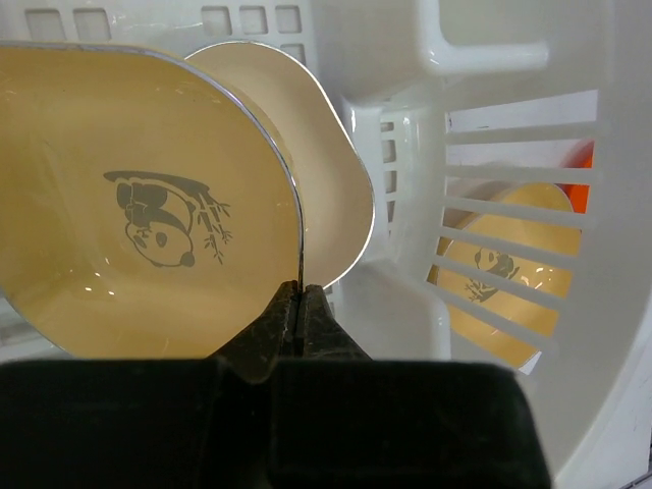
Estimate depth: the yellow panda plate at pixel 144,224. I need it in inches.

7.3 inches

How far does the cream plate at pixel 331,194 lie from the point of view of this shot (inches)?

9.6 inches

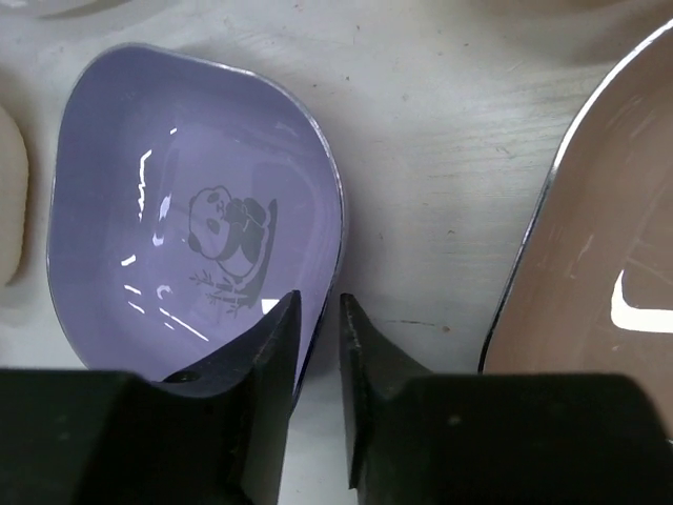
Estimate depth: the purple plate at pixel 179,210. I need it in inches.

7.7 inches

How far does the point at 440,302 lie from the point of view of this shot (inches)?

5.8 inches

